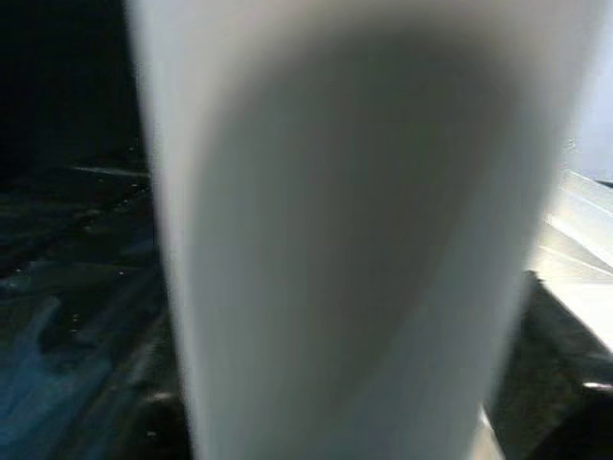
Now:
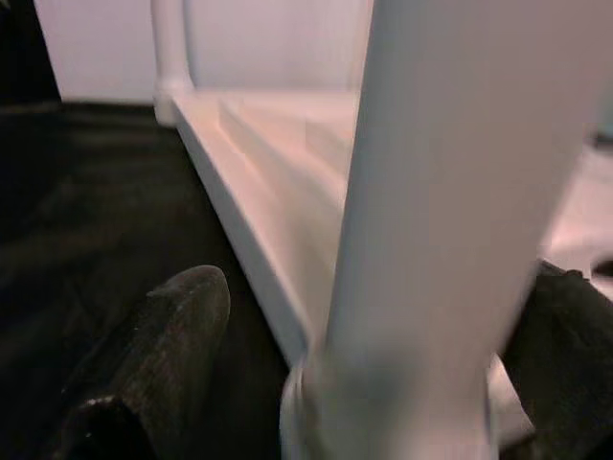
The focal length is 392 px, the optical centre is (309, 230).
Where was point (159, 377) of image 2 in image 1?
on the gripper
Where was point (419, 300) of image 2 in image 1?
out of view
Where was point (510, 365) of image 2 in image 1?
on the gripper
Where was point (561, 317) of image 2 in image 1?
on the gripper
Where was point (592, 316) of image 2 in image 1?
on the gripper
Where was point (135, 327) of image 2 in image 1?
on the gripper
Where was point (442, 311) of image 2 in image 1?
out of view
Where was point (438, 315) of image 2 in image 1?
out of view
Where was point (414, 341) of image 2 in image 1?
out of view
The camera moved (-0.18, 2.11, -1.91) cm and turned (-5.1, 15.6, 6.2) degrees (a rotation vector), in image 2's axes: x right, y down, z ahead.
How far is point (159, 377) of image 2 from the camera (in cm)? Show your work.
Same point in image 1: it moves with the camera, so can't triangulate
Depth by eye ≈ 6.3 cm
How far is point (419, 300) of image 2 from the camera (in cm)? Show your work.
Same point in image 1: out of view, so can't triangulate
Depth by eye ≈ 7.0 cm
